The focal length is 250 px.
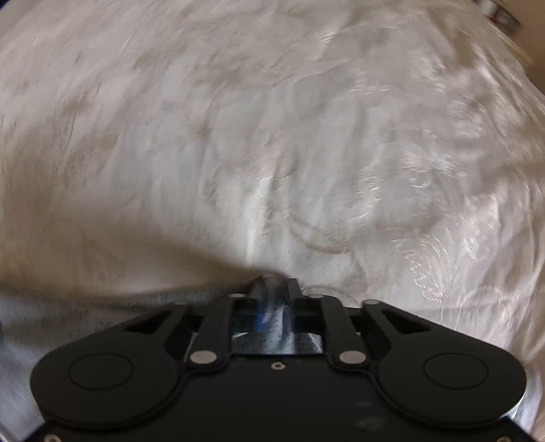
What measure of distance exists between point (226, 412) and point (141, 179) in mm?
159

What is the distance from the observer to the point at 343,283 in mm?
151

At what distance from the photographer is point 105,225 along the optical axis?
0.472 ft

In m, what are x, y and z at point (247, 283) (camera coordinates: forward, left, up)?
(0.147, 0.018, -0.031)

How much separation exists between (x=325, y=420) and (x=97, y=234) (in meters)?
0.173

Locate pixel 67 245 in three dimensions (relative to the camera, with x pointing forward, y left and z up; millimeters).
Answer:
(136, 154, -10)

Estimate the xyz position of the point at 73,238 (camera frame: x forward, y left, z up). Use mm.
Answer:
(139, 148, -5)

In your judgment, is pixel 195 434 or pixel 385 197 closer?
pixel 195 434

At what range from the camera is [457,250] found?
16.4cm

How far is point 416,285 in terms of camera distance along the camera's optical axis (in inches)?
6.11

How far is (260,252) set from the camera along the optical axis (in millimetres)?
152

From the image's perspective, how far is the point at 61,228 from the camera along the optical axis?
138 mm

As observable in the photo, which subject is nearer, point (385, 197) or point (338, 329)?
point (338, 329)

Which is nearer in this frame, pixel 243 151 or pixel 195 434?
pixel 195 434

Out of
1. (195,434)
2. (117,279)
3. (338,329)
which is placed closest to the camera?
(195,434)

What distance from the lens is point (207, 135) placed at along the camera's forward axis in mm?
163

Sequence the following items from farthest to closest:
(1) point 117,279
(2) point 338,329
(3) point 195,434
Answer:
(1) point 117,279 → (2) point 338,329 → (3) point 195,434

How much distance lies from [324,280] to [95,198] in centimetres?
16.9

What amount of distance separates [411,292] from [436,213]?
2.57 inches

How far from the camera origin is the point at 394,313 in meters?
0.083

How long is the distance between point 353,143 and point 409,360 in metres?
0.156

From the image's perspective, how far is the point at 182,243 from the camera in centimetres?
14.7

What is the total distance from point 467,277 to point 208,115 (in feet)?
0.779
